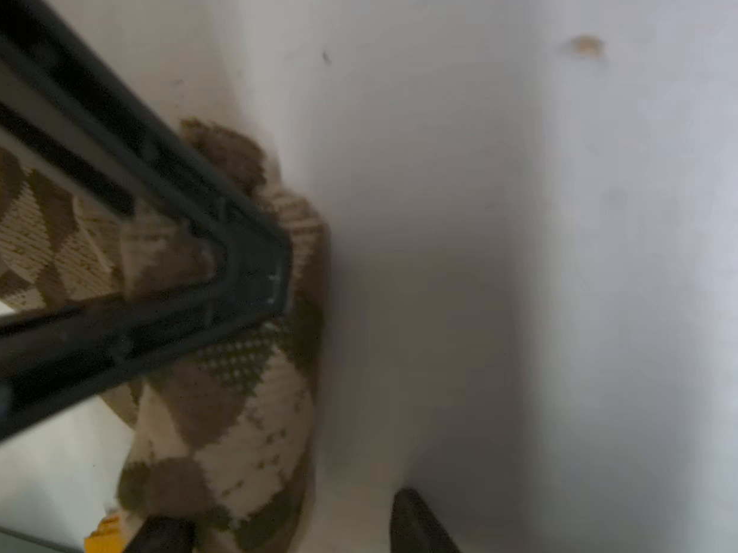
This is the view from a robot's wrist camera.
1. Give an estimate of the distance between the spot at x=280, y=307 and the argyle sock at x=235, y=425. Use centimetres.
2.3 centimetres or so.
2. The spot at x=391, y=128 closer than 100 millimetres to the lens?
yes
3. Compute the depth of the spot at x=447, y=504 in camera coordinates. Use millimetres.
94 millimetres from the camera.
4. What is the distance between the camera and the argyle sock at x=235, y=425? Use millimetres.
Estimated at 74 millimetres.
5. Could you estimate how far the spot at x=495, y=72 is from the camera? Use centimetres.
7.1 centimetres from the camera.
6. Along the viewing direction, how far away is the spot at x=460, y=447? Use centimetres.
The camera is 8.9 centimetres from the spot at x=460, y=447.
